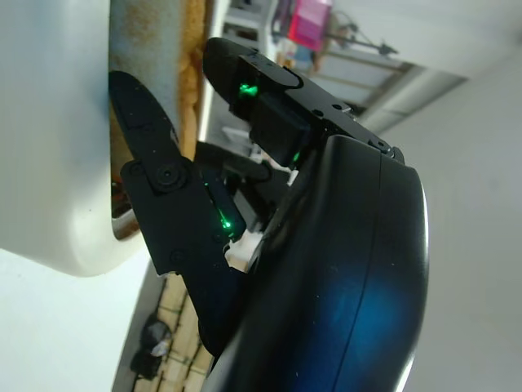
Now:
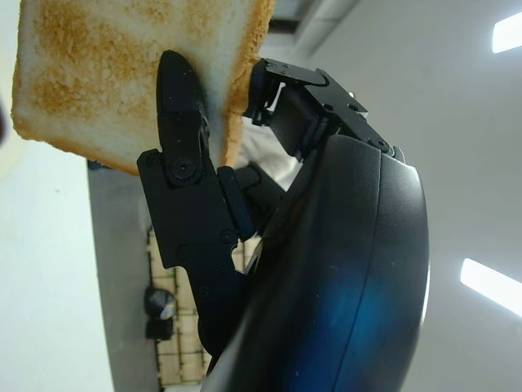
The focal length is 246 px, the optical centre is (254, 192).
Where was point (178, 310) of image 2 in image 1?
[170, 352]
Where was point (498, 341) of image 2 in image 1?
out of view
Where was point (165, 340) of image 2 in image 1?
[147, 379]
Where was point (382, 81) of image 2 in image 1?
[440, 180]
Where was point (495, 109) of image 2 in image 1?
out of view
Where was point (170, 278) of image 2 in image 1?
[175, 313]
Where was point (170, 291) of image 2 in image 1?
[170, 328]
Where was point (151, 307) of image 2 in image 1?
[147, 336]
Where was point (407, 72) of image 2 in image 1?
[469, 178]
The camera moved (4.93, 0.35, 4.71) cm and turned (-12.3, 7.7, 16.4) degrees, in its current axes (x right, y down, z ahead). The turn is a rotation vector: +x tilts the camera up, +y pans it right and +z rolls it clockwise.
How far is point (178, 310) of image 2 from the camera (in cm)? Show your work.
Match in image 1: (170, 352)
Lens distortion: small
Corrected for the turn = (170, 352) rotated by (12.3, -7.7, -16.4) degrees = (183, 310)
Shift in x = 183 − 178 = 5 px, too small to triangulate
Depth ≈ 375.3 cm
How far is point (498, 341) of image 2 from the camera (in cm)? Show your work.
Match in image 1: out of view, so can't triangulate
Depth ≈ 166.4 cm
